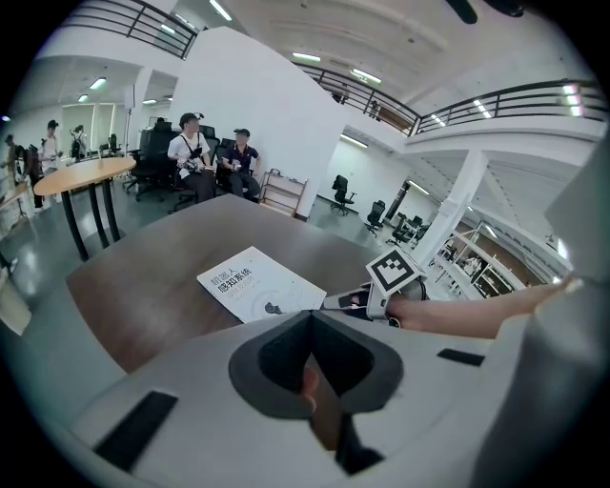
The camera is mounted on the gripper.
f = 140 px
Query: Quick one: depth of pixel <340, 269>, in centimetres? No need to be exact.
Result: about 52 cm
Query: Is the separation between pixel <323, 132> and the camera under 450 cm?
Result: yes
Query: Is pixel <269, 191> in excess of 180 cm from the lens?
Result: yes
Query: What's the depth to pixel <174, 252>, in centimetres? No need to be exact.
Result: about 30 cm
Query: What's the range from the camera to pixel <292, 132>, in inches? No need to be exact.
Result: about 80 in
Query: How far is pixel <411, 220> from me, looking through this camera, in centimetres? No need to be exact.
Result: about 532 cm
